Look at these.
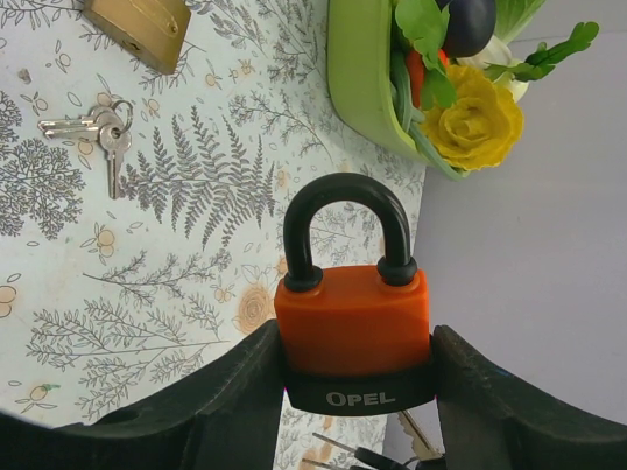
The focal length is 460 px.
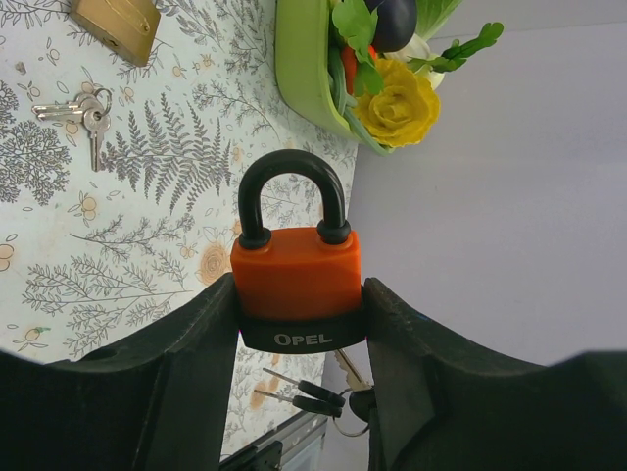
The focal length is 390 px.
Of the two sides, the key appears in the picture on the left.
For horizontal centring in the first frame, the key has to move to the right.
